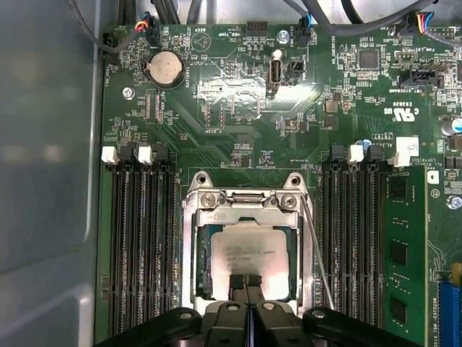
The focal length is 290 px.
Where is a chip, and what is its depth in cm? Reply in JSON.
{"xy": [368, 56], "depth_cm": 17.2}
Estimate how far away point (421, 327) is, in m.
0.134
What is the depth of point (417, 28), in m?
0.158
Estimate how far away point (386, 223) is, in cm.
15.8
